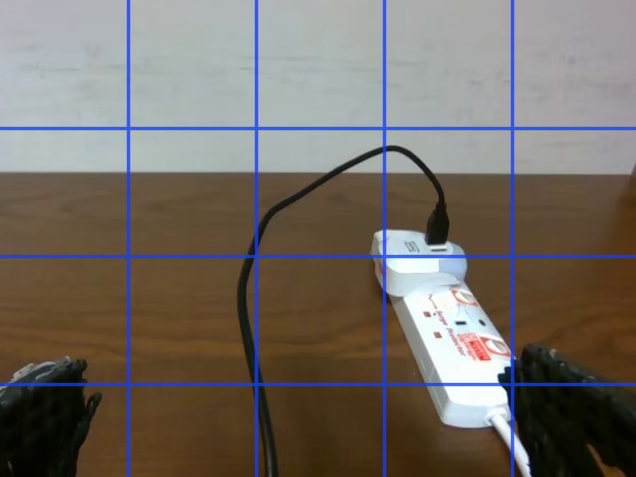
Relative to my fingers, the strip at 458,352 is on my right.
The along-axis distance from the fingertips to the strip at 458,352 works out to 16.7 cm.
